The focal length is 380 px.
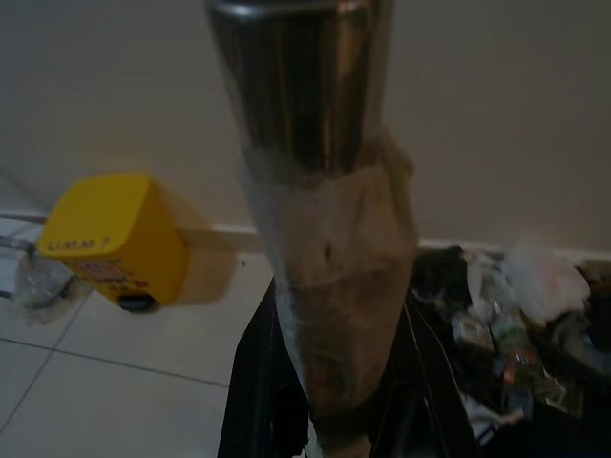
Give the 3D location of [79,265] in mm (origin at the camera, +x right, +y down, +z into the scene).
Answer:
(-506, 79, 847)

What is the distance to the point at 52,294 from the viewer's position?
100.9 centimetres

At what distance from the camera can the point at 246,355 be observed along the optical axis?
6.8 cm

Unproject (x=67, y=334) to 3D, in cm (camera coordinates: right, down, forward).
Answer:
(-62.2, 27.1, 98.5)

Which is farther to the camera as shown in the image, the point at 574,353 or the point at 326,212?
the point at 574,353

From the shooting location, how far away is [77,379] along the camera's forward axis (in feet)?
2.966

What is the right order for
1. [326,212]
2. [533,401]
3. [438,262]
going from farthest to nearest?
[438,262], [533,401], [326,212]

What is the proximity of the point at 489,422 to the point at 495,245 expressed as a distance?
0.361m

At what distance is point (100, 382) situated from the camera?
2.927 feet

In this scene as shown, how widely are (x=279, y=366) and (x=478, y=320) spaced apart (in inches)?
32.24

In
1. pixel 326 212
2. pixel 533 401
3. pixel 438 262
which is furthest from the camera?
pixel 438 262

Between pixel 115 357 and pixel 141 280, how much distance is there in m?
0.213

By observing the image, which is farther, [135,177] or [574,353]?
[135,177]

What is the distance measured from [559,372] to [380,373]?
0.854m

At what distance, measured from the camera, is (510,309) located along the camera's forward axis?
764 millimetres

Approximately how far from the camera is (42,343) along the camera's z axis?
980 millimetres

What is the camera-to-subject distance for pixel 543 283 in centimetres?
73.9

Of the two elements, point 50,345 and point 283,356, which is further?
point 50,345

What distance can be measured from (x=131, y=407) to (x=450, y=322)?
72.1 cm

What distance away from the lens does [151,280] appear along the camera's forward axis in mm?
904

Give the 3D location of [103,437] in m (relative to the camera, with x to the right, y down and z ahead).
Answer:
(-0.438, 0.448, 0.818)

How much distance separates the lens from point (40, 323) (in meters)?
1.020

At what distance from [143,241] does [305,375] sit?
0.871 m
